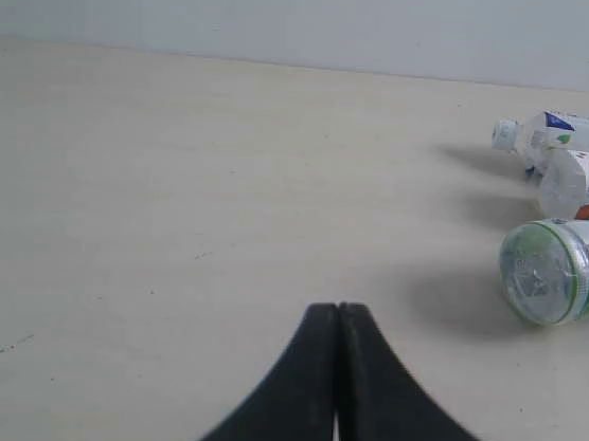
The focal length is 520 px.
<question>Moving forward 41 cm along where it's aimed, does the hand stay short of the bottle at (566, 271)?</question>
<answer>No</answer>
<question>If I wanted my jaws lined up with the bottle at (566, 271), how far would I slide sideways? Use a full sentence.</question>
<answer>Measured left/right from the fingertips, the bottle at (566, 271) sits 13.6 cm right.</answer>
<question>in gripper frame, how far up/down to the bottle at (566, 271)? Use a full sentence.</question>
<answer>The TCP, moving up or down in gripper coordinates to center on the bottle at (566, 271), needs to go 7.7 cm down.</answer>
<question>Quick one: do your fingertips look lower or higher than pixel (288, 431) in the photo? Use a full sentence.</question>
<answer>The fingertips are higher in the photo.</answer>
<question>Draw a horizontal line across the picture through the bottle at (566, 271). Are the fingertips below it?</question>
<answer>Yes.</answer>
